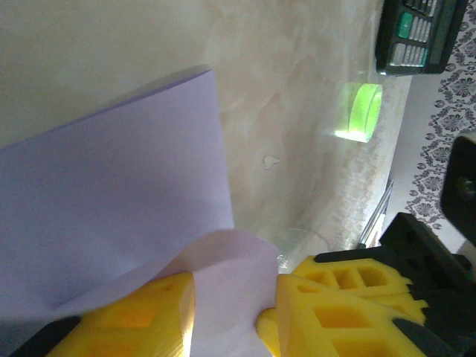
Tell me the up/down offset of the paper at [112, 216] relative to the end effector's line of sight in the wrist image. 3.2 centimeters up
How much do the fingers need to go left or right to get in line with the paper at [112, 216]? 3.1 centimeters to the left
